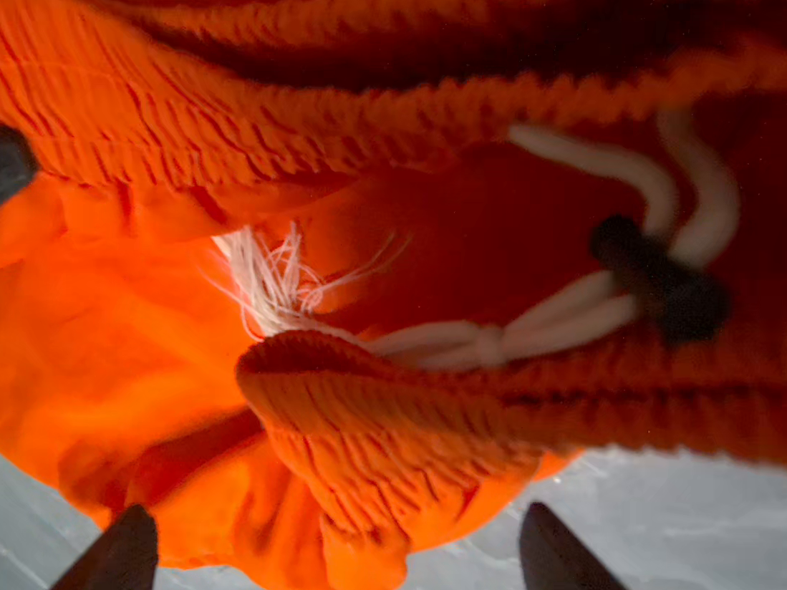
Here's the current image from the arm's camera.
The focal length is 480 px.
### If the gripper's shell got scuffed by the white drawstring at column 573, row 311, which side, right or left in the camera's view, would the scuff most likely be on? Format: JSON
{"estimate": "right"}

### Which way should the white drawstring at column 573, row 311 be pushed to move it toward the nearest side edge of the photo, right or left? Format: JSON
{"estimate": "right"}

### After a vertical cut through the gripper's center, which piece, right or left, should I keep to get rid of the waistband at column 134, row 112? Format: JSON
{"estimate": "right"}

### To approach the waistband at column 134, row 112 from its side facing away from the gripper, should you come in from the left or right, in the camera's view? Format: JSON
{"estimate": "left"}

